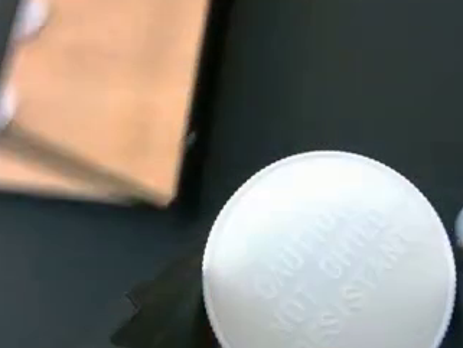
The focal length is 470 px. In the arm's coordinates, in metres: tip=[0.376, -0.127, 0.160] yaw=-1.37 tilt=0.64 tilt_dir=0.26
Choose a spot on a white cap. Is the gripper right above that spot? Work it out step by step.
White cap: pixel (328, 289)
Where the gripper would land: (317, 255)
Offset right in the image ≈ 0.001 m
Offset up in the image ≈ -0.009 m
Image right, in the arm's axes = (cos(yaw), sin(yaw)) = (cos(-1.37), sin(-1.37)) = (0.199, -0.980)
Image up, in the arm's axes = (-sin(yaw), cos(yaw)) = (0.980, 0.199)
Move = offset right × image right + offset up × image up = 0.001 × (0.199, -0.980) + (-0.009) × (0.980, 0.199) = (-0.009, -0.003) m
Goal = tip + move = (0.376, -0.127) + (-0.009, -0.003) = (0.367, -0.130) m
Distance to move = √((-0.009)² + (-0.003)²) = 0.009 m
Lined up (within 0.02 m)? 0.009 < 0.02, so yes
